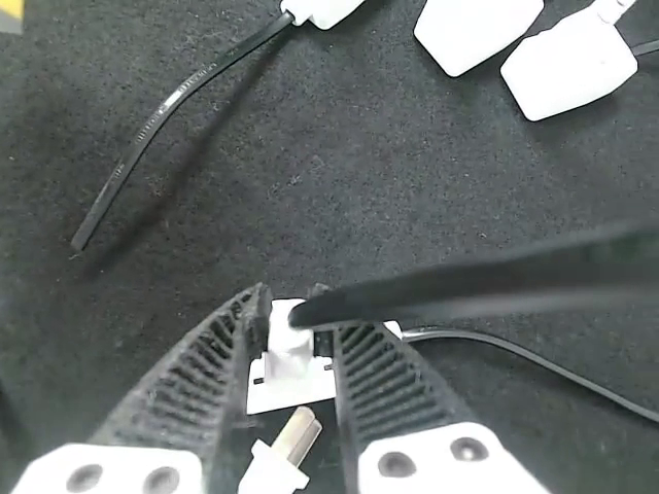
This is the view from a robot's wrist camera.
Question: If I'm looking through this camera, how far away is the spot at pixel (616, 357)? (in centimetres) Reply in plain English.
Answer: From the viewpoint of this photo, the spot at pixel (616, 357) is 17.2 centimetres away.

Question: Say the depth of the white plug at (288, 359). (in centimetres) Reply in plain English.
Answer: Looking through the camera, the white plug at (288, 359) is about 11.9 centimetres away.

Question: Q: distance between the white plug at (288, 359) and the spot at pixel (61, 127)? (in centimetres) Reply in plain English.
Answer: Measured point to point, the white plug at (288, 359) and the spot at pixel (61, 127) are 12.3 centimetres apart.

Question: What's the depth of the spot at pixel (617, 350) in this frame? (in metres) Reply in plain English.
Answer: Measured from the camera, the spot at pixel (617, 350) is 0.173 metres away.

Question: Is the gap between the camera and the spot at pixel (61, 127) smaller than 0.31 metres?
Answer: yes

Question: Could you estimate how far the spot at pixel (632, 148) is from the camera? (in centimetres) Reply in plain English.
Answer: In this image, the depth of the spot at pixel (632, 148) is roughly 19.7 centimetres.

